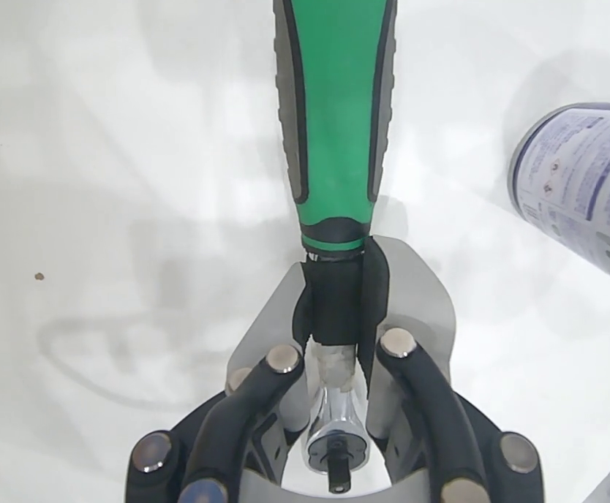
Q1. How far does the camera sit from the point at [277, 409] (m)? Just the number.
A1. 0.081

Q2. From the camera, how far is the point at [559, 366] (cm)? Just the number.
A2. 15.1

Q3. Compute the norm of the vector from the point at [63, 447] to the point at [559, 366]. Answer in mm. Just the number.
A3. 256

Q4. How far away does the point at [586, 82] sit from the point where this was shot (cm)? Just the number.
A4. 10.2

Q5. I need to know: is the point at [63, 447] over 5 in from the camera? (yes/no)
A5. Yes

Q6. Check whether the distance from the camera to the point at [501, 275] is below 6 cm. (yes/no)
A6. No

